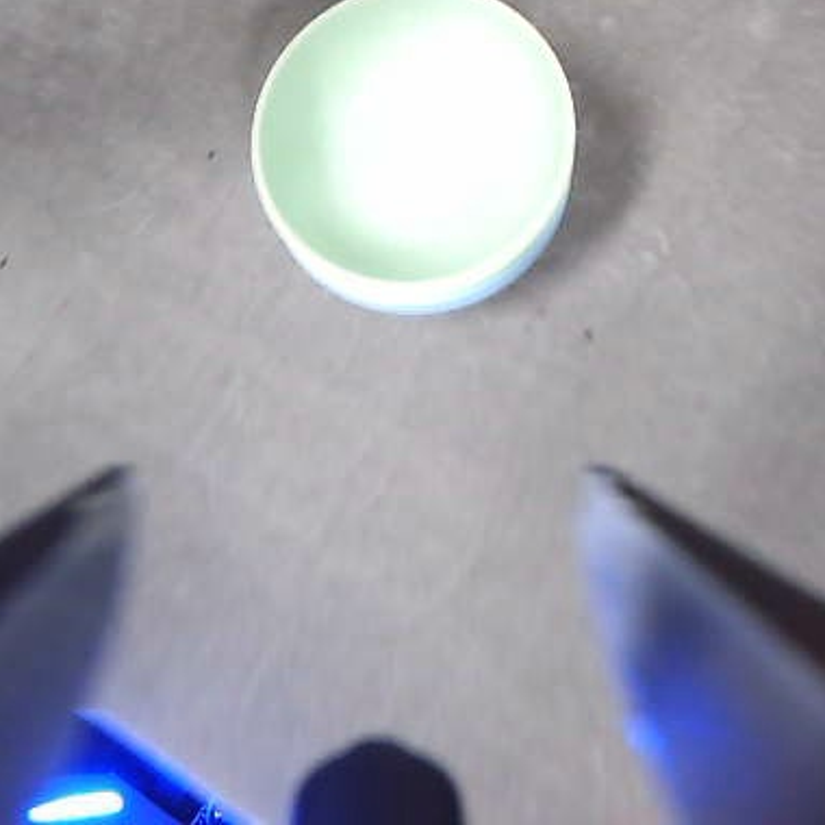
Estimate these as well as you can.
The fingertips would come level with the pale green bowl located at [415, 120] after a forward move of 37 cm.
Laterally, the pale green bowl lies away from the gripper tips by 3 cm right.
